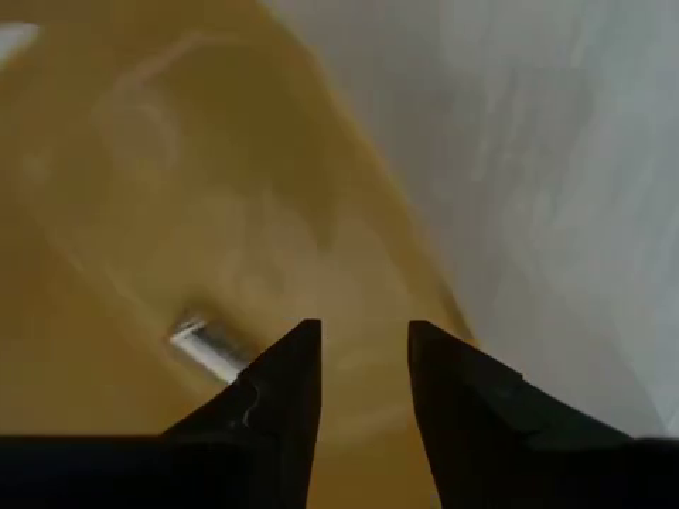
Question: which of point [144, 222] and point [357, 55] does the camera see from farther away
[A] point [144, 222] [B] point [357, 55]
Answer: A

Question: Point [157, 276] from the silvery battery located at [207, 348], distance?
[A] 5.1cm [B] 2.9cm
Answer: B

Question: Estimate how far from the lens the silvery battery located at [207, 348] is.
[A] 14.8cm [B] 57.2cm [C] 29.1cm
Answer: A

